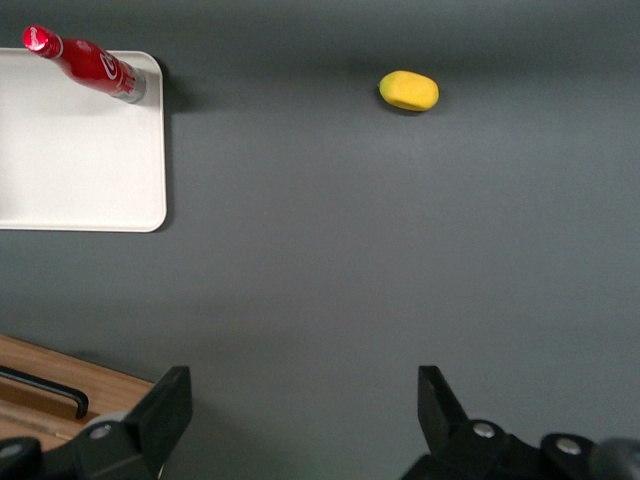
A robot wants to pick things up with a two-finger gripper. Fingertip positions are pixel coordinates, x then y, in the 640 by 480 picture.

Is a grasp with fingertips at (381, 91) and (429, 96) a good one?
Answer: No

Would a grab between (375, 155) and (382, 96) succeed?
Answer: No

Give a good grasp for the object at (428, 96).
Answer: [[400, 118], [415, 69]]

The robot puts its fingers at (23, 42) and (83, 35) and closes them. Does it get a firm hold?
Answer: Yes

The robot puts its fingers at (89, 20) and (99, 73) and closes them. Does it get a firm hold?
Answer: No

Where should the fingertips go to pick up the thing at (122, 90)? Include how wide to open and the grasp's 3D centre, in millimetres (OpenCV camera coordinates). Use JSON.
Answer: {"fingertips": [[63, 19], [65, 80]], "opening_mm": 65, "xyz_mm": [-289, -212, 425]}

